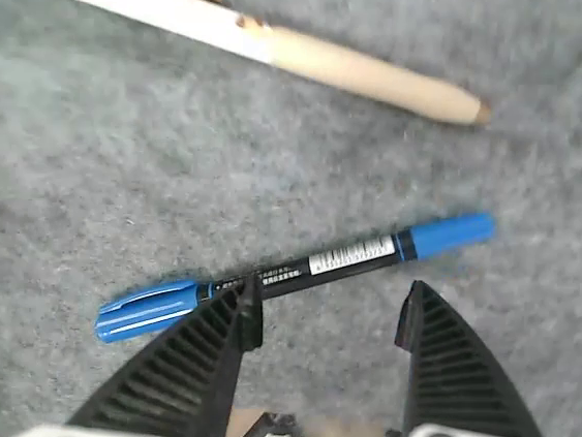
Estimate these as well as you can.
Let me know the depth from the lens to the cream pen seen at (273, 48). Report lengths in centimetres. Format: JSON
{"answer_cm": 14.1}
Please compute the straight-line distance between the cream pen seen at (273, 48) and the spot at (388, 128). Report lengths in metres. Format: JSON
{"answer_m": 0.044}
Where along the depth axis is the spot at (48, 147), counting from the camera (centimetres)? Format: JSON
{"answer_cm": 15.8}
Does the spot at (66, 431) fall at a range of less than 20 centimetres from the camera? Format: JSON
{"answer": true}
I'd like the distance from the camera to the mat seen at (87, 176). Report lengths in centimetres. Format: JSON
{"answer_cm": 16.1}
